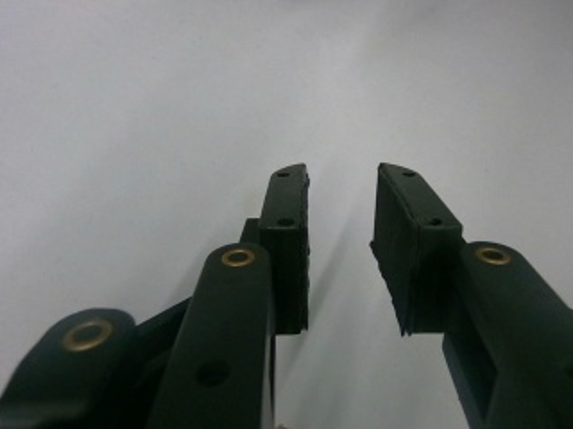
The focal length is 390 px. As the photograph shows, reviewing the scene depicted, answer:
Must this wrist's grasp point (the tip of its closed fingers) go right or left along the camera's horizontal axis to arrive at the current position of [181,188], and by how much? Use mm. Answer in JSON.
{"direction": "left", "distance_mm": 51}

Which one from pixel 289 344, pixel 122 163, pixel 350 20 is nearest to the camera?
pixel 289 344

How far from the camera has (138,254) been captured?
0.440 ft

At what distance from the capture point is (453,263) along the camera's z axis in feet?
0.255

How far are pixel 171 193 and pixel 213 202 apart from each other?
0.051 feet

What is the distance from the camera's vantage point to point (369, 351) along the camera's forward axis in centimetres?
12.6

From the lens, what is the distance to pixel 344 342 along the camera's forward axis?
12.7 cm

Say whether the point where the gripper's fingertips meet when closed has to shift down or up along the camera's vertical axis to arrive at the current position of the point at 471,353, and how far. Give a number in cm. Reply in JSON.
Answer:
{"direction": "down", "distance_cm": 3.0}

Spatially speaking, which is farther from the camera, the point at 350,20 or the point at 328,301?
the point at 350,20

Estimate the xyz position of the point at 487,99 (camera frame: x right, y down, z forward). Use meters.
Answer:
(0.094, -0.054, 0.174)

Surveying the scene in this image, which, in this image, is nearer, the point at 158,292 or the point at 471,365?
the point at 471,365

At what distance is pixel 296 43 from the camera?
0.581ft

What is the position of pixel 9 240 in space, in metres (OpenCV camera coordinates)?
(-0.090, 0.008, 0.133)

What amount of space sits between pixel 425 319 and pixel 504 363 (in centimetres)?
2.9

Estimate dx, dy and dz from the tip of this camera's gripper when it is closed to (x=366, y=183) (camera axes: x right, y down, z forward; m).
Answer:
(0.018, -0.008, 0.045)

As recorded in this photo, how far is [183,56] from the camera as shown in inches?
6.65

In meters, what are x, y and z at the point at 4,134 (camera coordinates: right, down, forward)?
(-0.101, -0.029, 0.148)

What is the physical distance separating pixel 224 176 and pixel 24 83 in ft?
0.283

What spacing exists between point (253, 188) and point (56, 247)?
6.8 centimetres

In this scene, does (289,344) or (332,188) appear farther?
(332,188)

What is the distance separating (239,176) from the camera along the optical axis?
149 mm

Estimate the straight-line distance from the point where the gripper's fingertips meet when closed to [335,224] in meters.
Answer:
0.038

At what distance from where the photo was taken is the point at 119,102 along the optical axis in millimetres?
157

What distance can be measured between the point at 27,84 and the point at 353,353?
158 millimetres

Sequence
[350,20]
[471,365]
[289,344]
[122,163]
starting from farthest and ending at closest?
[350,20] > [122,163] > [289,344] > [471,365]

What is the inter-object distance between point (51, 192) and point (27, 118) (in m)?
0.033

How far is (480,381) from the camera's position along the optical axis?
0.064m
